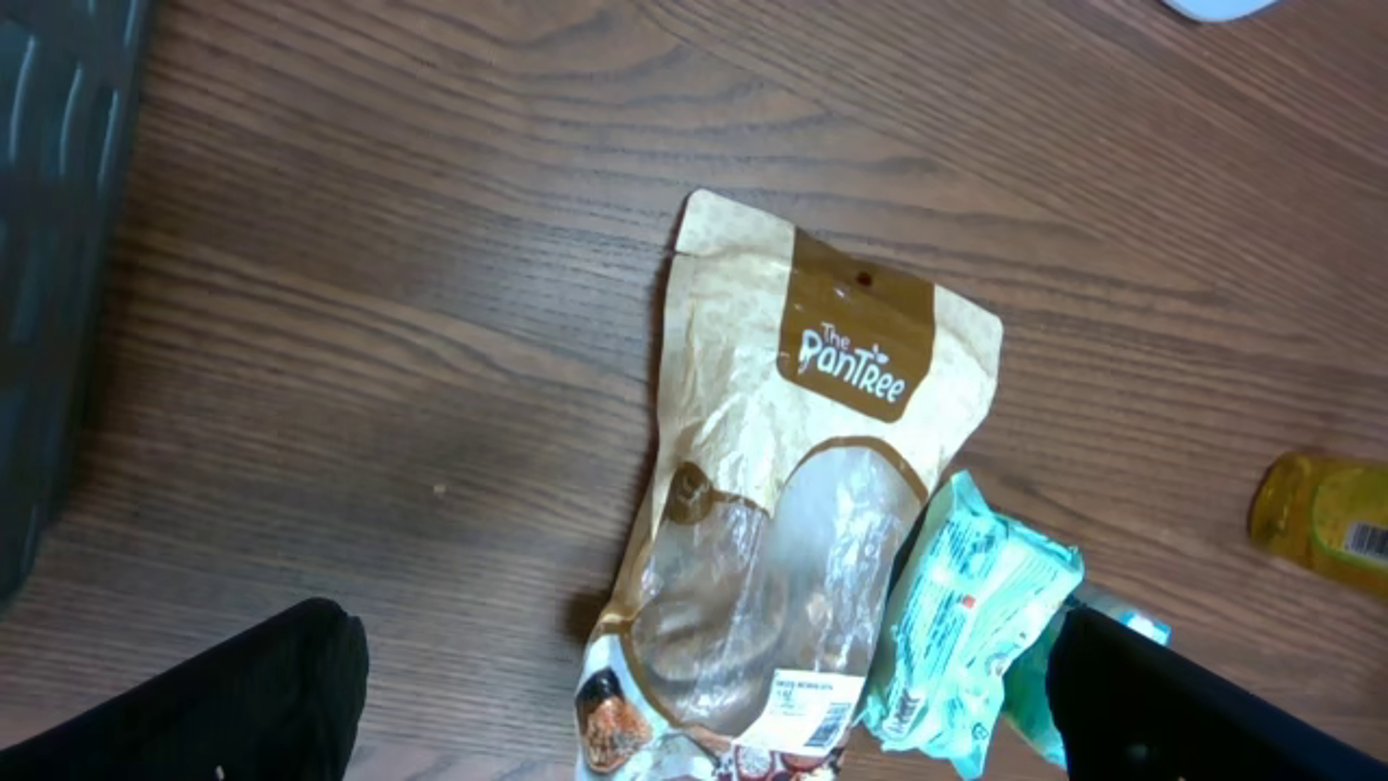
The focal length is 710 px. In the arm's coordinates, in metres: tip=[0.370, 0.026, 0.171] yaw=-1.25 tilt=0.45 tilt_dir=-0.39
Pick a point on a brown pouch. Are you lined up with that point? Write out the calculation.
Brown pouch: at (827, 356)
Spot straight below the gripper: (550, 424)
Error right in the picture ≈ 0.099 m
Error up in the picture ≈ 0.027 m
Picture right, in the arm's axes = (cos(yaw), sin(yaw)) = (cos(-1.25), sin(-1.25)) = (0.315, -0.949)
Picture up, in the arm's axes = (-sin(yaw), cos(yaw)) = (0.949, 0.315)
Move = error right * picture right + error up * picture up = 0.099 * (0.315, -0.949) + 0.027 * (0.949, 0.315) = (0.057, -0.085) m
Target = tip + move = (0.370, 0.026) + (0.057, -0.085) = (0.427, -0.059) m
Length of the move = sqrt(0.057^2 + (-0.085)^2) = 0.102 m
Lined up (within 0.02 m)? 0.102 >= 0.02, so no
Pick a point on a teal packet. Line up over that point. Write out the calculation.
Teal packet: at (990, 578)
Spot straight below the gripper: (550, 424)
Error right in the picture ≈ 0.177 m
Error up in the picture ≈ -0.067 m
Picture right, in the arm's axes = (cos(yaw), sin(yaw)) = (cos(-1.25), sin(-1.25)) = (0.315, -0.949)
Picture up, in the arm's axes = (-sin(yaw), cos(yaw)) = (0.949, 0.315)
Move = error right * picture right + error up * picture up = 0.177 * (0.315, -0.949) + (-0.067) * (0.949, 0.315) = (-0.008, -0.189) m
Target = tip + move = (0.370, 0.026) + (-0.008, -0.189) = (0.362, -0.163) m
Length of the move = sqrt((-0.008)^2 + (-0.189)^2) = 0.189 m
Already lined up (within 0.02 m)? 0.189 >= 0.02, so no
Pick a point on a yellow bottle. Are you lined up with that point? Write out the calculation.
Yellow bottle: at (1317, 521)
Spot straight below the gripper: (550, 424)
Error right in the picture ≈ 0.378 m
Error up in the picture ≈ -0.060 m
Picture right, in the arm's axes = (cos(yaw), sin(yaw)) = (cos(-1.25), sin(-1.25)) = (0.315, -0.949)
Picture up, in the arm's axes = (-sin(yaw), cos(yaw)) = (0.949, 0.315)
Move = error right * picture right + error up * picture up = 0.378 * (0.315, -0.949) + (-0.060) * (0.949, 0.315) = (0.062, -0.378) m
Target = tip + move = (0.370, 0.026) + (0.062, -0.378) = (0.432, -0.352) m
Length of the move = sqrt(0.062^2 + (-0.378)^2) = 0.383 m
Lined up (within 0.02 m)? 0.383 >= 0.02, so no
